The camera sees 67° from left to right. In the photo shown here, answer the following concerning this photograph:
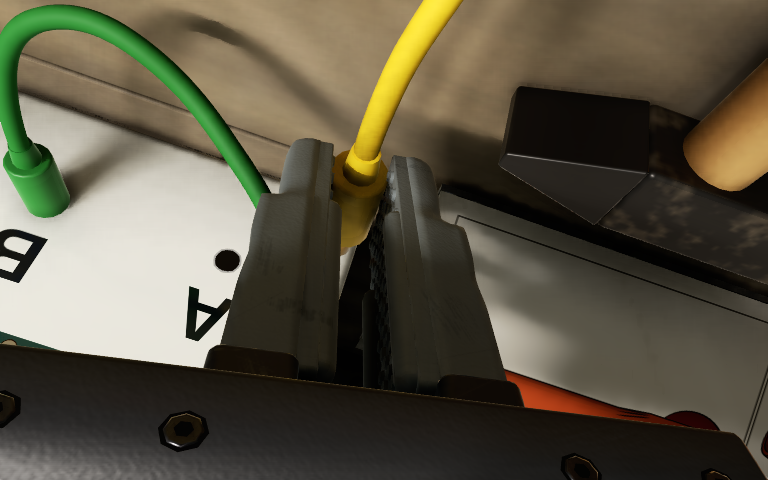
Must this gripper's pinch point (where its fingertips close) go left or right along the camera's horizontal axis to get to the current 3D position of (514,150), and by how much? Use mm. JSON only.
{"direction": "right", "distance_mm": 44}

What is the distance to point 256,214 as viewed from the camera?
4.34 inches

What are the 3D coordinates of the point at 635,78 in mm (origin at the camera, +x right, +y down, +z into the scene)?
(70, -45, 163)

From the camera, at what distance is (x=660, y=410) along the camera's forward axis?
223 millimetres

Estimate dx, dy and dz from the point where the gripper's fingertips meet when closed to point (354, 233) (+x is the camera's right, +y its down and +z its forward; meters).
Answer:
(0.000, 0.010, 0.004)

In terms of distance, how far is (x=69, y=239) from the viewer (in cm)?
21.3

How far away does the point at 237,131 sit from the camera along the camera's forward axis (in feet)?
0.75

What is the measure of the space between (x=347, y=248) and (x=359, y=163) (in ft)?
0.14

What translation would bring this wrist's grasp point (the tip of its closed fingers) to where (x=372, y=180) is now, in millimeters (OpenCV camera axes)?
(5, -3, -11)

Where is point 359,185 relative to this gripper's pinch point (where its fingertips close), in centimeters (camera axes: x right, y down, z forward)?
(0.2, -0.2, -1.1)

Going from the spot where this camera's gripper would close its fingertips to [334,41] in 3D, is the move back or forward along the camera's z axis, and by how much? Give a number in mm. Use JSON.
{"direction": "forward", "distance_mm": 26}

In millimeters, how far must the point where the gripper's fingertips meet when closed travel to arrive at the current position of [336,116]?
63

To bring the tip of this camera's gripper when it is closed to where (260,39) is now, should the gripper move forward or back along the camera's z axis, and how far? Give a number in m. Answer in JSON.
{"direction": "forward", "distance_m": 0.033}

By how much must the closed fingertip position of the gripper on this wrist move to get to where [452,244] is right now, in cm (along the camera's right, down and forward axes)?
(2.2, 1.3, -3.7)

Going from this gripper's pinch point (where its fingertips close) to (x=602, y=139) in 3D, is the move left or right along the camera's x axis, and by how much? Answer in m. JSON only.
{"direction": "right", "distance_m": 0.068}

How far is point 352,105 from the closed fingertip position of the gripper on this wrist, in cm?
5.9

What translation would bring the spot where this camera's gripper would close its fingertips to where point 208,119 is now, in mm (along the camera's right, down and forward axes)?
(-39, -20, 3)

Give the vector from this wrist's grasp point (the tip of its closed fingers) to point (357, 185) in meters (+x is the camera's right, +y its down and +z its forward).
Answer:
(0.002, -0.002, -0.011)
